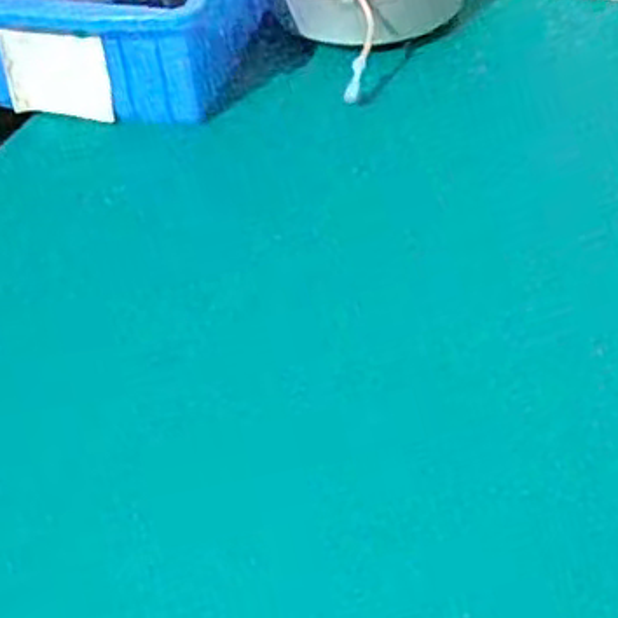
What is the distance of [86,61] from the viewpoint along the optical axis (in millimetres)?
594

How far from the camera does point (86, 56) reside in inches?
23.31

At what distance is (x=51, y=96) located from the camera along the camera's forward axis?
604 millimetres

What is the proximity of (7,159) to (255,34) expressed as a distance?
0.18 m

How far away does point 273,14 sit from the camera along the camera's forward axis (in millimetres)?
648

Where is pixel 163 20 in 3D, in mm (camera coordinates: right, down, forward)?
(-81, -161, 554)

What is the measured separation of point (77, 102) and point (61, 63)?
0.03 metres

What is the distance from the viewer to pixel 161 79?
1.864 feet

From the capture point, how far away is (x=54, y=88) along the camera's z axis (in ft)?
1.97

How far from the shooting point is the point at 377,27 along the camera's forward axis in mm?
605

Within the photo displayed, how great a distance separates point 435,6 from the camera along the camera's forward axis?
637 millimetres

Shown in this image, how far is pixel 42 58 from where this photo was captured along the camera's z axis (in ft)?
1.93

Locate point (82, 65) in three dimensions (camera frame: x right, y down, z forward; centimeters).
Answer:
(-13.5, -14.6, 59.4)

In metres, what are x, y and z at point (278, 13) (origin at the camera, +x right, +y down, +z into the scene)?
(-0.020, -0.194, 0.649)
